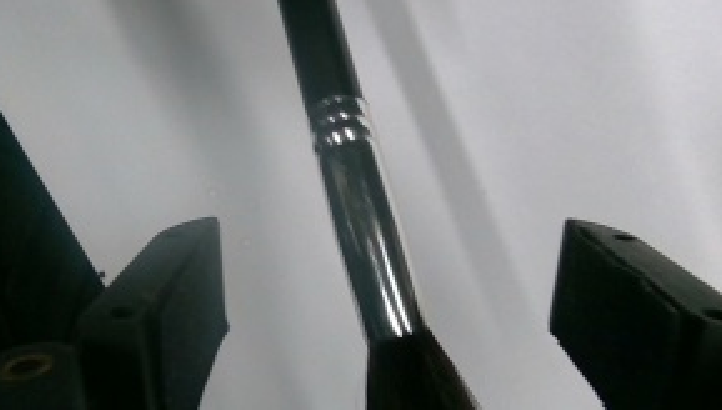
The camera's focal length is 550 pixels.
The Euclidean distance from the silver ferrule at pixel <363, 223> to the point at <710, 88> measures 7 inches.
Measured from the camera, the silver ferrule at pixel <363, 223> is 4 inches away.
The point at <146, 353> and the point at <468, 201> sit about 6 inches from each other.
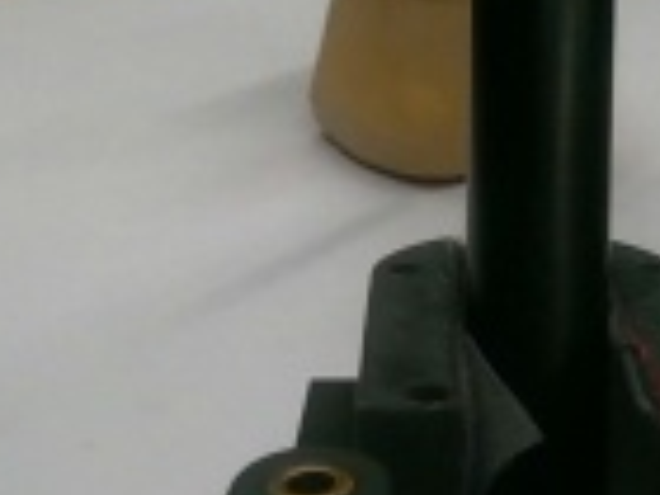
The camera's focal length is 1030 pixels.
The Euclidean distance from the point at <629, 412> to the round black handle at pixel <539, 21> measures 1 inch.
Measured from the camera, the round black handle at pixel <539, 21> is 3 inches away.
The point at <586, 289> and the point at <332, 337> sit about 7 inches from each other.
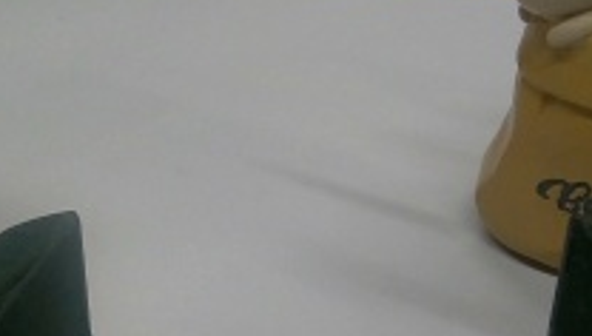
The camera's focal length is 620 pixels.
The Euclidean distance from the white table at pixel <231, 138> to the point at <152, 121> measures 2 inches.
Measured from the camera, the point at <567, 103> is 7 inches away.
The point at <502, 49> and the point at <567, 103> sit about 7 inches from each other.
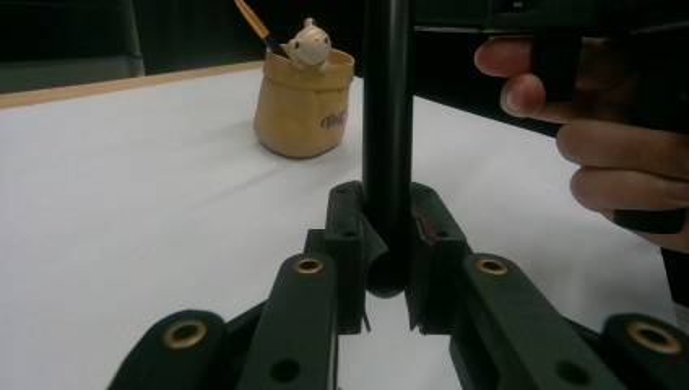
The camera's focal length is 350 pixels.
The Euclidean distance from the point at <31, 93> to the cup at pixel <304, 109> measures 13 inches.
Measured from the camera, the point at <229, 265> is 7 inches away.
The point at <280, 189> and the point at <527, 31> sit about 7 inches from each other.
